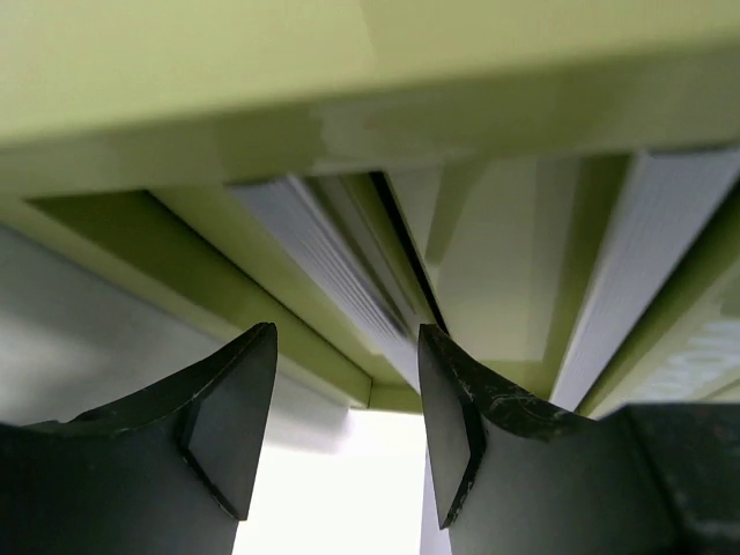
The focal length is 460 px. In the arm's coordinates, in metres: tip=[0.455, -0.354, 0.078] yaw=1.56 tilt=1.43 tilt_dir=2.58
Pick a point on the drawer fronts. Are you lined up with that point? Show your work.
Drawer fronts: pixel (335, 104)
Where the gripper would land, going straight down: (345, 333)
Error right in the picture ≈ -0.094 m
Error up in the picture ≈ 0.027 m
Picture right, in the arm's axes = (cos(yaw), sin(yaw)) = (cos(1.56), sin(1.56)) = (0.011, 1.000)
Picture up, in the arm's axes = (-sin(yaw), cos(yaw)) = (-1.000, 0.011)
Move = error right · picture right + error up · picture up = -0.094 · (0.011, 1.000) + 0.027 · (-1.000, 0.011) = (-0.028, -0.094) m
Target = tip + move = (0.455, -0.354) + (-0.028, -0.094) = (0.427, -0.448) m
Distance to move = √((-0.028)² + (-0.094)²) = 0.098 m
Lined up (within 0.02 m)? 0.098 ≥ 0.02, so no
